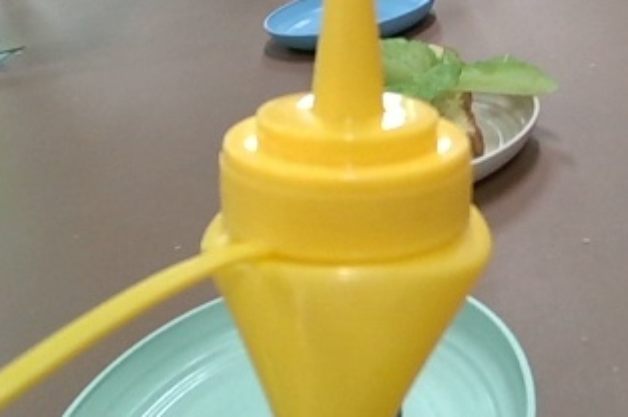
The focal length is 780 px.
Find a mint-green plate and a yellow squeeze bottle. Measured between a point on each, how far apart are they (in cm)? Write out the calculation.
Mint-green plate: at (175, 413), depth ≈ 34.3 cm
Yellow squeeze bottle: at (346, 177), depth ≈ 10.8 cm
Difference across the image ≈ 14.8 cm
Depth difference = 34.3 - 10.8 = 23.5 cm
Total distance = √(difference across the image² + depth difference²) = √(14.8² + 23.5²) = 27.8 cm
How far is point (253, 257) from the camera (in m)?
0.110
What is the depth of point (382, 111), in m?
0.119
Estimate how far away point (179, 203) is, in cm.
55.7
